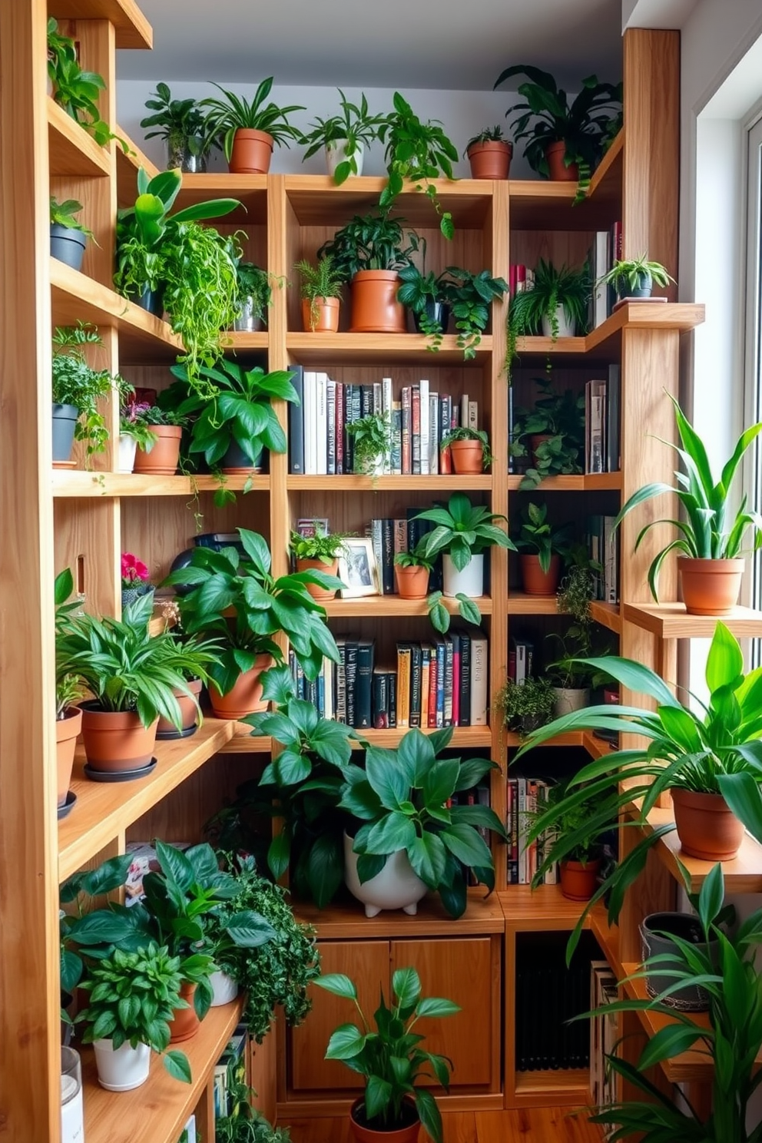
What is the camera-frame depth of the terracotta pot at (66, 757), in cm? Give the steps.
Edges: (66, 709), (66, 803)
Actual size parallel to the image plane ≈ 15.8 cm
Apparent size = 803 − 709 = 94 px
Focal length ≈ 910 px
Depth = focal length × actual size / apparent size = 910 × 15.8 / 94 = 153.0 cm
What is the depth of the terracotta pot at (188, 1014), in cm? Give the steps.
Edges: (183, 983), (185, 1041)
Actual size parallel to the image plane ≈ 11.9 cm
Apparent size = √((185 − 183)² + (1041 − 983)²) = 58 px
Depth = focal length × actual size / apparent size = 910 × 11.9 / 58 = 186.7 cm
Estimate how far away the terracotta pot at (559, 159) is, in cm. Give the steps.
Edges: (562, 140), (562, 182)
Actual size parallel to the image plane ≈ 12.1 cm
Apparent size = 182 − 140 = 42 px
Depth = focal length × actual size / apparent size = 910 × 12.1 / 42 = 262.2 cm
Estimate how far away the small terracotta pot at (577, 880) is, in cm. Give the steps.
Edges: (579, 861), (579, 902)
Actual size parallel to the image plane ≈ 11.8 cm
Apparent size = 902 − 861 = 41 px
Depth = focal length × actual size / apparent size = 910 × 11.8 / 41 = 261.9 cm
